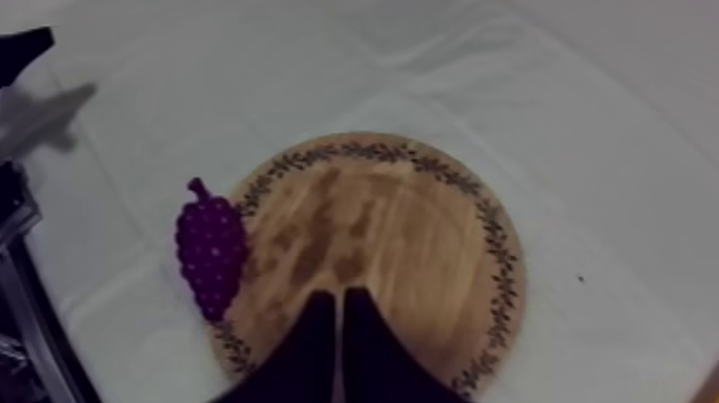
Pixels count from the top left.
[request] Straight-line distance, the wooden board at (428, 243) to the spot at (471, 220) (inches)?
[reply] 1.9 inches
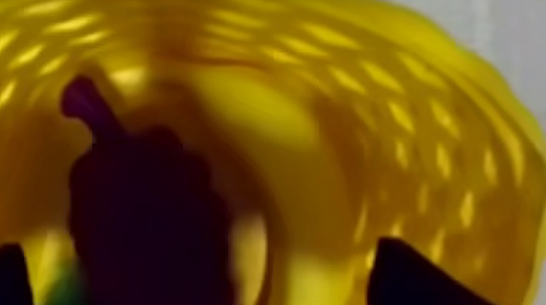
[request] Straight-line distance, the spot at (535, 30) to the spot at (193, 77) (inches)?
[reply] 6.5 inches
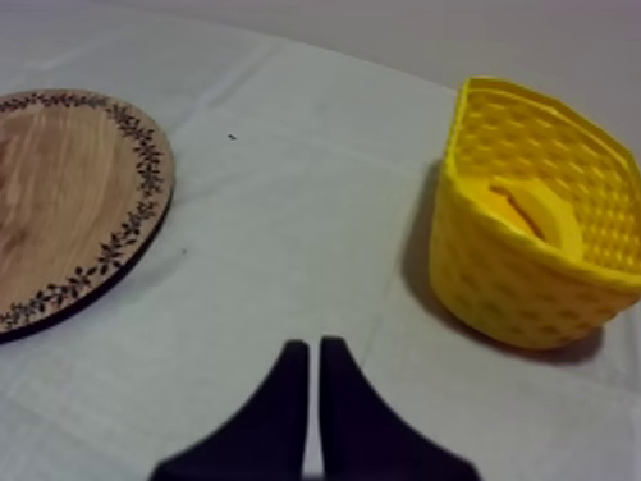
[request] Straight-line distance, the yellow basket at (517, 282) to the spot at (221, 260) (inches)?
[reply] 7.8 inches
